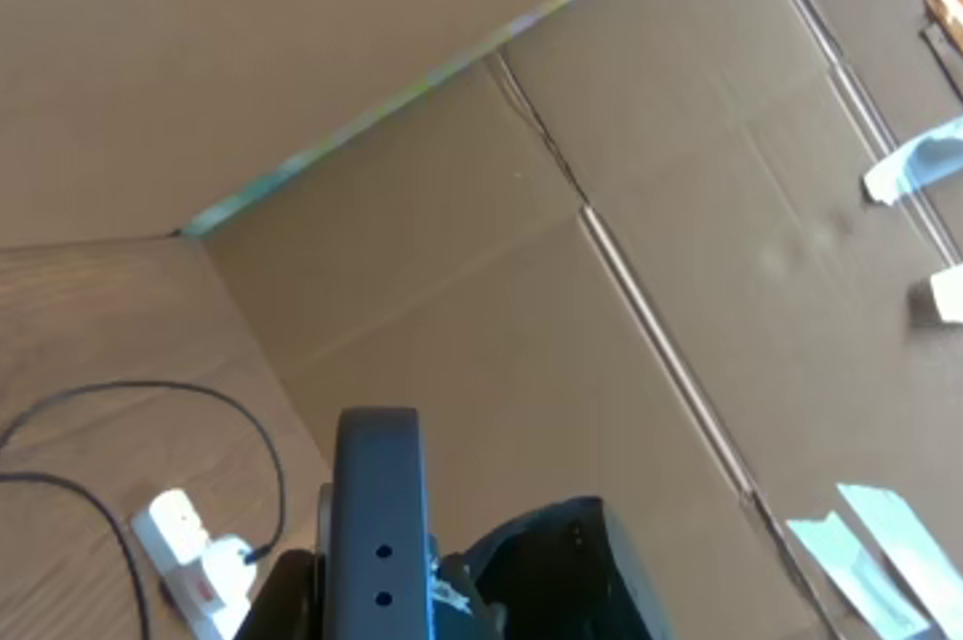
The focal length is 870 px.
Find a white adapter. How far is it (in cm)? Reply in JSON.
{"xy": [204, 566], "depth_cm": 70.4}
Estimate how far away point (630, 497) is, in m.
1.021
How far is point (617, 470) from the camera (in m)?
1.022
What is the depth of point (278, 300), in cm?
112.0
